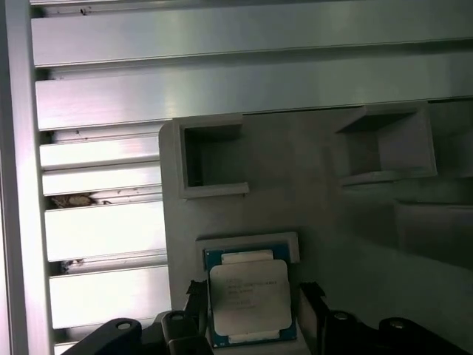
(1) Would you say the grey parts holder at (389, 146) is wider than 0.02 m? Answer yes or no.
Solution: Yes
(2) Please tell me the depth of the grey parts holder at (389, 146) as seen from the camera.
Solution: 0.169 m
